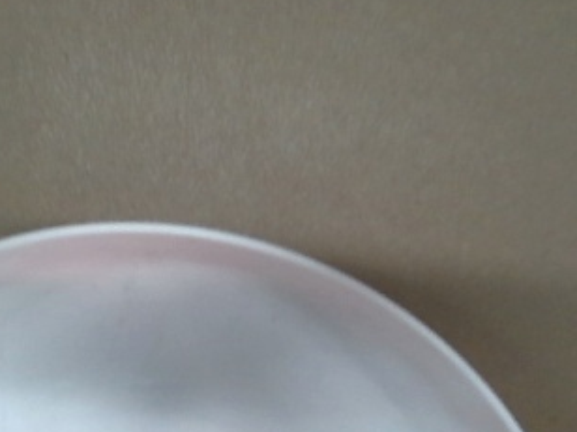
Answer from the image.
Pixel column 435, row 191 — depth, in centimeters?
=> roughly 16.3 cm
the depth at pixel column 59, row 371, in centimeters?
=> roughly 15.2 cm
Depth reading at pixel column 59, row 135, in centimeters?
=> roughly 15.9 cm
